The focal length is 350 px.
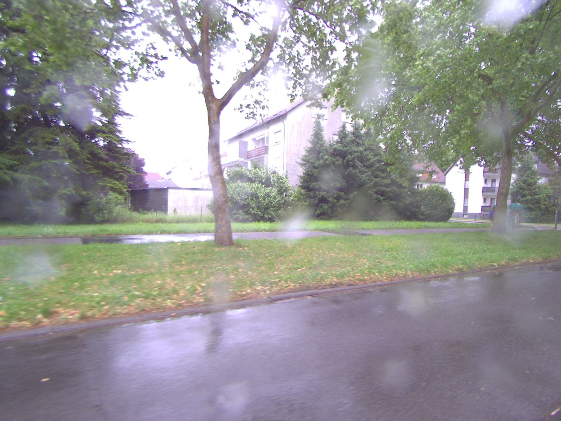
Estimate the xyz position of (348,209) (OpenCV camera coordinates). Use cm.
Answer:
(637, -12, 3229)

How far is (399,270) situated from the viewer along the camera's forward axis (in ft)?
25.1

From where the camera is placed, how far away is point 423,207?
36824 millimetres

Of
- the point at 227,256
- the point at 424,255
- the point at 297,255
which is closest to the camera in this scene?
the point at 227,256

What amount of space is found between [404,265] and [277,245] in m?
3.68

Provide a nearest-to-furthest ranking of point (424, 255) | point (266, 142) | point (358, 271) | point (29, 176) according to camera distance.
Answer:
1. point (358, 271)
2. point (424, 255)
3. point (29, 176)
4. point (266, 142)

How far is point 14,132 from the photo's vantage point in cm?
1954

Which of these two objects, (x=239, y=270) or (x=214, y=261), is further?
(x=214, y=261)

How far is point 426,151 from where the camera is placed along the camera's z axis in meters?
23.5

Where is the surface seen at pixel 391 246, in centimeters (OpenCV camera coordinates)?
(352, 111, 1099)

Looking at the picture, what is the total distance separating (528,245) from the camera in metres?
12.9

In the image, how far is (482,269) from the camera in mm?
9038

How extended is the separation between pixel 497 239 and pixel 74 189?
68.4ft

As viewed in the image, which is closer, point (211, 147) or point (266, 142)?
point (211, 147)

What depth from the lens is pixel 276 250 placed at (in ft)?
30.1

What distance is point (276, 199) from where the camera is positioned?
27.6 meters

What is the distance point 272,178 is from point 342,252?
1896 cm

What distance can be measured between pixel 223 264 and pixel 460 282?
6.11 metres

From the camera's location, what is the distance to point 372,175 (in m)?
33.9

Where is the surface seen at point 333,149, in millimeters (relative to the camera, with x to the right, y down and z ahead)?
(5029, -5527, 32950)

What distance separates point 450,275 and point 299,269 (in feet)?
13.5

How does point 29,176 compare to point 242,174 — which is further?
point 242,174

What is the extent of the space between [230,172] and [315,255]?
64.5ft
